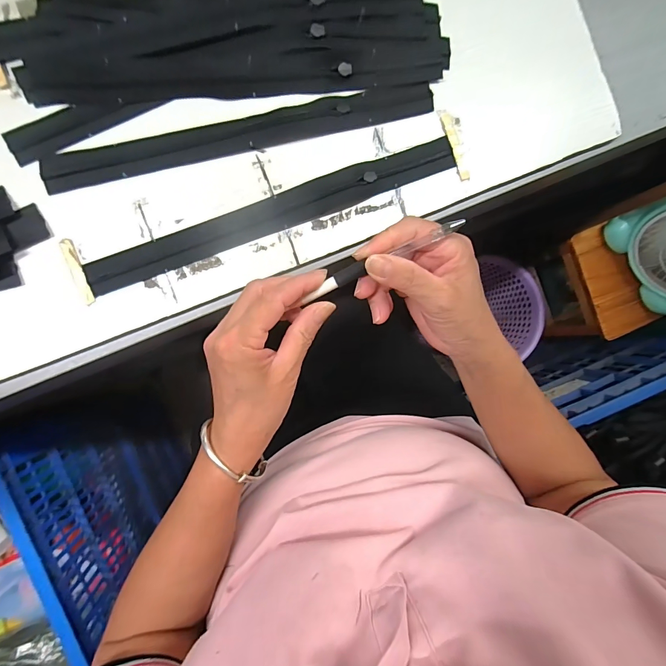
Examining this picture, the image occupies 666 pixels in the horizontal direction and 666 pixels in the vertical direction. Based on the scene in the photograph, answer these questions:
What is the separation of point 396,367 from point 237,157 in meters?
0.269

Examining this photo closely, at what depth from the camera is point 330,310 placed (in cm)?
26.8

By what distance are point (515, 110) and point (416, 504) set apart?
45.5 centimetres

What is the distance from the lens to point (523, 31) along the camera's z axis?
39.8cm

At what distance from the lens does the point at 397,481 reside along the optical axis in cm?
30.6

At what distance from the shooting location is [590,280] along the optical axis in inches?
27.93

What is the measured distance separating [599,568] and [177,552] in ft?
0.935

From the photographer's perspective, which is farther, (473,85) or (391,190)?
(473,85)

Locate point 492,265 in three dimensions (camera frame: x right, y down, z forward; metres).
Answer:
(0.384, -0.162, 0.867)

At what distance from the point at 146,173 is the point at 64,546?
0.538 m

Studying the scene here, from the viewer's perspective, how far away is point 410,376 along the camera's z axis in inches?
16.08

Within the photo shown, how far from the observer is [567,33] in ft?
1.226

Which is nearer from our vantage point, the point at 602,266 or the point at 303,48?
the point at 303,48

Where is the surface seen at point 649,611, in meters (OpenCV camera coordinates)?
(0.150, 0.132, 0.172)

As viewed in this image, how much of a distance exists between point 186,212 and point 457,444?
0.342 meters

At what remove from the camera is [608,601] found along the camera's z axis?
0.592 ft

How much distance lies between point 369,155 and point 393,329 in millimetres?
181

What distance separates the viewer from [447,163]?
0.352 meters

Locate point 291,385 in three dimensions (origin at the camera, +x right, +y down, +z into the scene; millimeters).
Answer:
(-30, 38, 263)

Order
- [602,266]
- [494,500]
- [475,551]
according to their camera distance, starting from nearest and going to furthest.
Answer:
[475,551]
[494,500]
[602,266]

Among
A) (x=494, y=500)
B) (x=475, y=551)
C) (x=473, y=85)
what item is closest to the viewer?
(x=475, y=551)

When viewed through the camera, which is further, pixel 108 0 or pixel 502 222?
pixel 502 222

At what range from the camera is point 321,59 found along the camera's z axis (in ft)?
1.053
